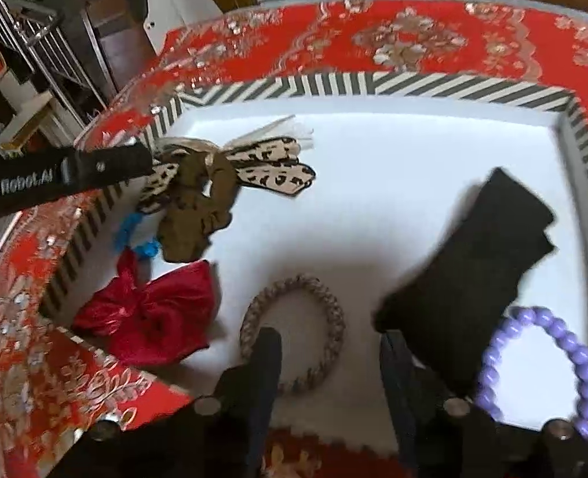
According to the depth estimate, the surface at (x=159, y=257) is 22.9 cm from the camera.
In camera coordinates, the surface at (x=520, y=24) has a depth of 30.5 cm.
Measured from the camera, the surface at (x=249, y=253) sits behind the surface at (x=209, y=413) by 13.7 cm.
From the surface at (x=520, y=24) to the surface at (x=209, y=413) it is 47.7 cm.
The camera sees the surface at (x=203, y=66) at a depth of 42.7 cm.
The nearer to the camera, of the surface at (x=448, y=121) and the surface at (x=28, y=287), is the surface at (x=448, y=121).
